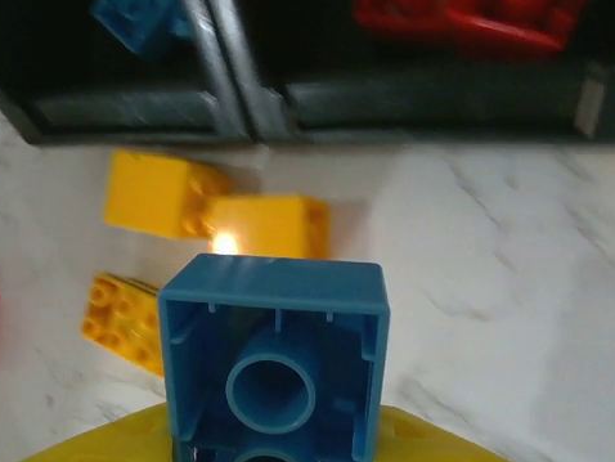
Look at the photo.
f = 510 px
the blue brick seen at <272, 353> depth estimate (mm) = 70
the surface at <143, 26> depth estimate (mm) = 216
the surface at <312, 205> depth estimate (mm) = 192
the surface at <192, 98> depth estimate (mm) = 185
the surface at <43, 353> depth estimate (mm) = 262
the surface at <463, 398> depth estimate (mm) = 192
